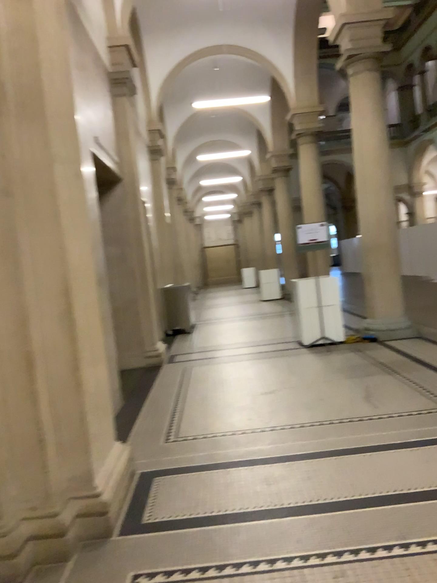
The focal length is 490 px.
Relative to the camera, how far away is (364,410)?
4.14 m

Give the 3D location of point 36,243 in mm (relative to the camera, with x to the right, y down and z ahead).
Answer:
(-975, -246, 2602)

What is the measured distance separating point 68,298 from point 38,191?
0.60 m

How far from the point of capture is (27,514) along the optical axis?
2436mm

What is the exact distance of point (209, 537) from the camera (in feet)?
8.16

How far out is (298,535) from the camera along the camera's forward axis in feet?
7.97

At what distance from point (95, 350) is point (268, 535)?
57.2 inches

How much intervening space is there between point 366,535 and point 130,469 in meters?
1.73

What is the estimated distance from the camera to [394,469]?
3.01 meters

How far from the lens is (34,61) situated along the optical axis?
266cm

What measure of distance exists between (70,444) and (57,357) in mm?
498

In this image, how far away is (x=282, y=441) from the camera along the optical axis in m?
3.65

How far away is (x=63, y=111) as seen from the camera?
9.50 feet

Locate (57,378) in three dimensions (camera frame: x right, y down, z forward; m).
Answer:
(-0.88, 0.48, 2.64)

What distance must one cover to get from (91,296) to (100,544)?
1395 millimetres

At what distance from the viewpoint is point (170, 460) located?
11.5ft

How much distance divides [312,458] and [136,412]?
6.71ft

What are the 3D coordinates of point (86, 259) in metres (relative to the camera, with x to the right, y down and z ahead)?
(-0.81, -0.18, 2.96)
